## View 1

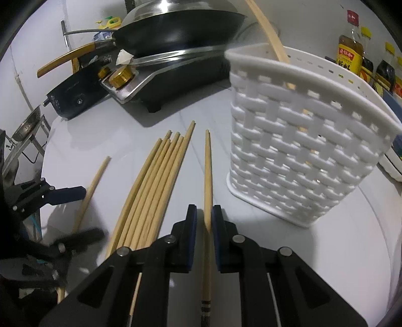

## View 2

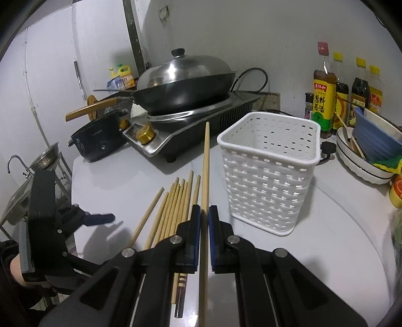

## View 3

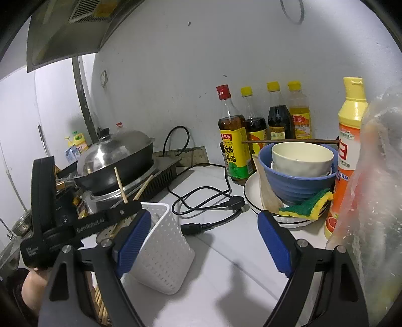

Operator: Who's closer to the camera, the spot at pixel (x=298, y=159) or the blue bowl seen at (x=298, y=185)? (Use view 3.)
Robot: The blue bowl seen at (x=298, y=185)
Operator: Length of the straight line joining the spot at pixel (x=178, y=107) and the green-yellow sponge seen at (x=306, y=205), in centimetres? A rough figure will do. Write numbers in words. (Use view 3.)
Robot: Fifty-three centimetres
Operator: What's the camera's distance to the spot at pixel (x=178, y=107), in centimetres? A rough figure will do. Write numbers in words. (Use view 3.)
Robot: Fifty-five centimetres
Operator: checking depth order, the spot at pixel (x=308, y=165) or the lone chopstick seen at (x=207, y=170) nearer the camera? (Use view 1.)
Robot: The spot at pixel (x=308, y=165)
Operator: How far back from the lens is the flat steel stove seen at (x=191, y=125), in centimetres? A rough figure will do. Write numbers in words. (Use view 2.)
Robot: Thirty centimetres
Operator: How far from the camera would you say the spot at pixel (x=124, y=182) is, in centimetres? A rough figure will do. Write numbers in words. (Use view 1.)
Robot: Sixteen centimetres
